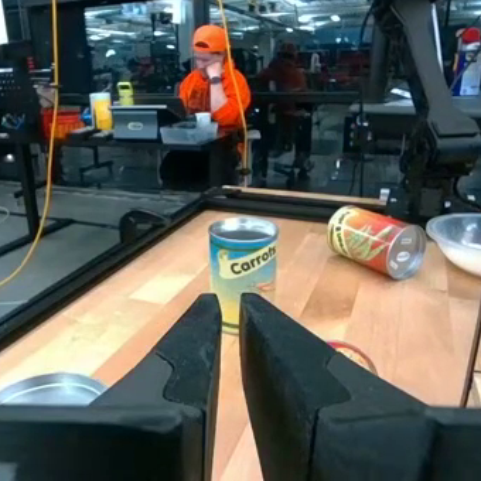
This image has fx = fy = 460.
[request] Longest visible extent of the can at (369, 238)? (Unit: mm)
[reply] Approx. 116 mm.
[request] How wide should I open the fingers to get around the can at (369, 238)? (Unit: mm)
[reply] Approx. 65 mm.
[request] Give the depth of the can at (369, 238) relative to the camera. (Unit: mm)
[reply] Approx. 558 mm.
